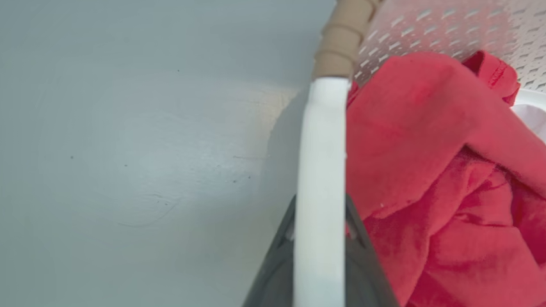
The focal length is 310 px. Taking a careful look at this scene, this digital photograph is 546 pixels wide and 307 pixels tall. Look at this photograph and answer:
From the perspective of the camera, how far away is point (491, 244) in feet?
0.330

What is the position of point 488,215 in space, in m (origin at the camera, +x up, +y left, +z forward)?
(-0.022, -0.081, 0.104)

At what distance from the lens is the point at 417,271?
10.3 centimetres

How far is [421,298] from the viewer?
10.4 cm

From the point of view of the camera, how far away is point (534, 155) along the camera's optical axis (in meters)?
0.115

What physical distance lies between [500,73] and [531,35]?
1.00 inches

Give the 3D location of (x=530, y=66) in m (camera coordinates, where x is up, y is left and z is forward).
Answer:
(0.061, -0.175, 0.194)

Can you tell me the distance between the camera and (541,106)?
0.222 metres

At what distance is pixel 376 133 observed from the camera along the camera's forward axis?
119 millimetres

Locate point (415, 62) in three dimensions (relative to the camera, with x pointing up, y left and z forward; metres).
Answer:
(0.039, -0.060, 0.128)

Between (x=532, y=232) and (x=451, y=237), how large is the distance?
0.161 feet

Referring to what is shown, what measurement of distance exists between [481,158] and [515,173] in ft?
0.072

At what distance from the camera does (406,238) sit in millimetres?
106

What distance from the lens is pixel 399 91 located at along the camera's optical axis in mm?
124

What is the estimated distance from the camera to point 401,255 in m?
0.105
